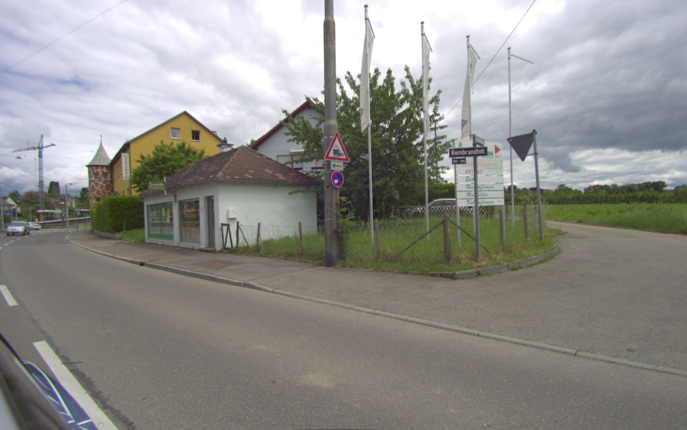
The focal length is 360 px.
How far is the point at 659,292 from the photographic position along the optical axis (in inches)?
216

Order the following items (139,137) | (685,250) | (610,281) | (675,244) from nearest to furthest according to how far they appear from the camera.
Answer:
(610,281)
(685,250)
(675,244)
(139,137)

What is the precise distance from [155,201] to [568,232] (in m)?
19.3

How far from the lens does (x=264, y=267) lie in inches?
369

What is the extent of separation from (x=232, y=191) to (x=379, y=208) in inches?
319

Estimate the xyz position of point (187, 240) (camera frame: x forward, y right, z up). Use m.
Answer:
(16.61, -7.02, -1.19)

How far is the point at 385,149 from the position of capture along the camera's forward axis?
15577 millimetres

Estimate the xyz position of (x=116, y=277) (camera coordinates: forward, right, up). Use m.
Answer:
(9.69, -6.03, -1.66)

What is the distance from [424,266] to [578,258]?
12.7 ft

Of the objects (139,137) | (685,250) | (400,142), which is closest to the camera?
(685,250)

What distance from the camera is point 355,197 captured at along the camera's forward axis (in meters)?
22.6

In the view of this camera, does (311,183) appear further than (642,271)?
Yes

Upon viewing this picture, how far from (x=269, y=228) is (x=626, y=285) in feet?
39.1

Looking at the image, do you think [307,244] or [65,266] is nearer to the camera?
[307,244]

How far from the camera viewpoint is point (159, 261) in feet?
39.8

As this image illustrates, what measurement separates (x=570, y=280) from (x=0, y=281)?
1306 cm

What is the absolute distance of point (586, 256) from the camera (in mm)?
8747

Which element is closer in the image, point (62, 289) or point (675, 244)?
point (62, 289)

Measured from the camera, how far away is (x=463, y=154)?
367 inches

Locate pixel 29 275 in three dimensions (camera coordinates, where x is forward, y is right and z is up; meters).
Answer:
(10.10, -8.73, -1.70)

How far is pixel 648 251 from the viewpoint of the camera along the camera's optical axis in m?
9.21

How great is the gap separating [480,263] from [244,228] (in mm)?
9432

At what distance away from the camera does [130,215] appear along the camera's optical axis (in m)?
25.4
